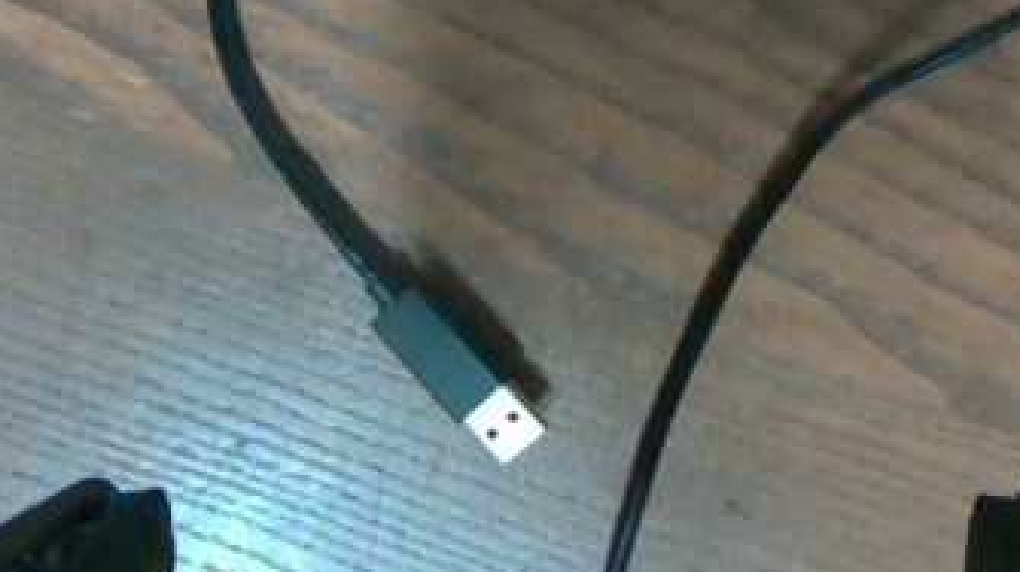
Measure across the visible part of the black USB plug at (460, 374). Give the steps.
Physical size: about 4.0 cm
Endpoints: (393, 299), (524, 446)
Size in pixels = sqrt((524 - 393)^2 + (446 - 299)^2) = 197 px
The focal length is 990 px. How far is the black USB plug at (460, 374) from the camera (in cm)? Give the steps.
Depth = focal length * physical size / size in pixels = 990 * 4.0 / 197 = 20.1 cm
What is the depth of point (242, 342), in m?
0.202
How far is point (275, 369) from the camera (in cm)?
20.2
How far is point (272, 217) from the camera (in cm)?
20.3
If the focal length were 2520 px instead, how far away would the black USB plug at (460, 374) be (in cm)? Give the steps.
Depth = focal length * physical size / size in pixels = 2520 * 4.0 / 197 = 51.2 cm
